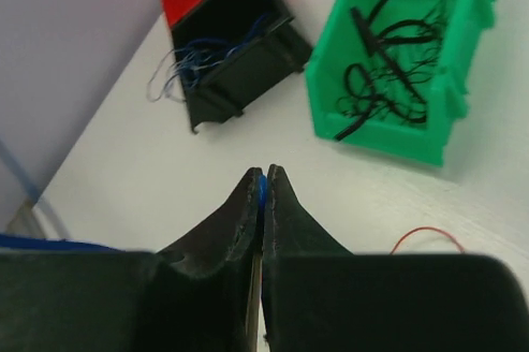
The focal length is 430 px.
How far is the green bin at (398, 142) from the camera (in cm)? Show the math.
Real span ≈ 12.6 cm
Edge pixels: (331, 13), (474, 56)
Apparent span = sqrt((474 - 331)^2 + (56 - 13)^2) = 149 px
Depth = focal length * real span / apparent span = 430 * 12.6 / 149 = 36.4 cm
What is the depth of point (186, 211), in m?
0.485
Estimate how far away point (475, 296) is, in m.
0.031
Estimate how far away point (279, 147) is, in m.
0.450
